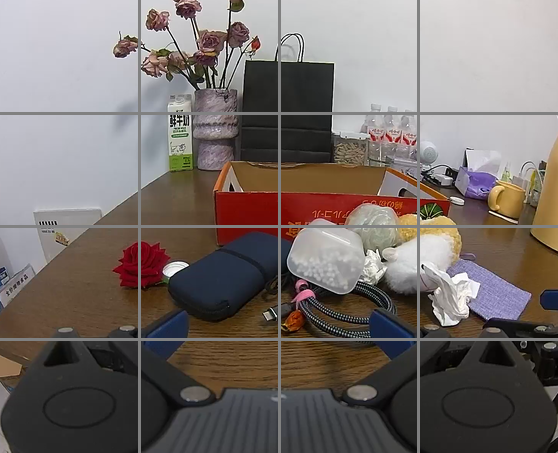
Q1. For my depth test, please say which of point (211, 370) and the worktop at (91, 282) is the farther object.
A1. The worktop at (91, 282).

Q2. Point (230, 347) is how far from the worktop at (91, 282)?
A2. Approximately 19.1 centimetres.

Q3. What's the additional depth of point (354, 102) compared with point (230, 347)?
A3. Approximately 64.9 centimetres.

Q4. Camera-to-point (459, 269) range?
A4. Approximately 31.1 centimetres.

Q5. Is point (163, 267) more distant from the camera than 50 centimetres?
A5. No.

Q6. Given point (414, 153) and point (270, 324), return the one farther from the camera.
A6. Point (414, 153).

